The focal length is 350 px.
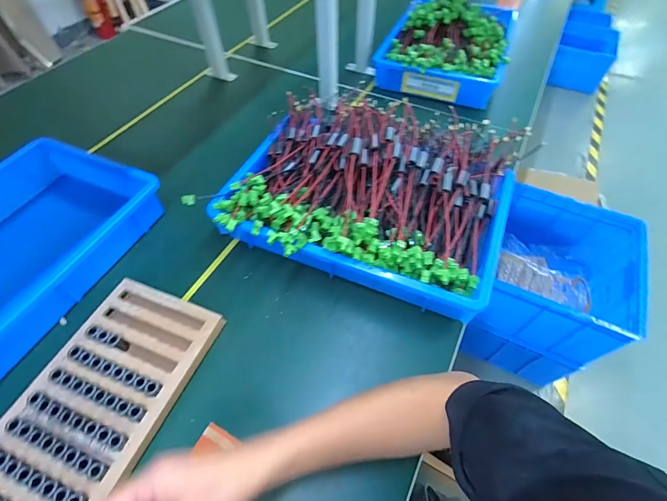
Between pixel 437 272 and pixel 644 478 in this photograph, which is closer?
pixel 644 478

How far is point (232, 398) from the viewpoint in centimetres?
46.7

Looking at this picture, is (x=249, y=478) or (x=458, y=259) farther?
(x=458, y=259)

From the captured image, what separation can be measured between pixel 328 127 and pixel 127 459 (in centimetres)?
54.8

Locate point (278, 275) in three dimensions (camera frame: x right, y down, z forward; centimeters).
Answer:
(-8.9, 4.0, 56.1)

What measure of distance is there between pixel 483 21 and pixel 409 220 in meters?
0.59

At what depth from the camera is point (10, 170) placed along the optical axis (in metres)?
0.61

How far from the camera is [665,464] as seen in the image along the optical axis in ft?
3.30

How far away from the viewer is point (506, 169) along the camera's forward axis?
569 millimetres

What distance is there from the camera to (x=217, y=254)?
58.5 centimetres

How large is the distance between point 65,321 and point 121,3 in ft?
8.10

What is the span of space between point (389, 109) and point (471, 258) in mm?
303

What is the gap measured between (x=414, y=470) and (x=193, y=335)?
0.33 meters

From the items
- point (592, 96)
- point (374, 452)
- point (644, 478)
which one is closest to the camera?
point (644, 478)

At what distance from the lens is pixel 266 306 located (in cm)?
53.0

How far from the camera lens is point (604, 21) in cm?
179.2

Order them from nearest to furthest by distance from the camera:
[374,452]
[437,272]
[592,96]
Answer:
[374,452] < [437,272] < [592,96]

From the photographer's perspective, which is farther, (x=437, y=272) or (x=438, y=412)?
(x=437, y=272)

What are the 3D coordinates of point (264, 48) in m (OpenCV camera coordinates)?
(-0.194, -0.566, 0.973)

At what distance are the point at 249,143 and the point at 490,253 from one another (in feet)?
1.78

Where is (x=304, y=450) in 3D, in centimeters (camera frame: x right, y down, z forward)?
(-2.8, 19.0, 33.0)

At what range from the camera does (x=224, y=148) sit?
74.6 cm

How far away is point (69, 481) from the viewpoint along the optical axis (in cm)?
37.6
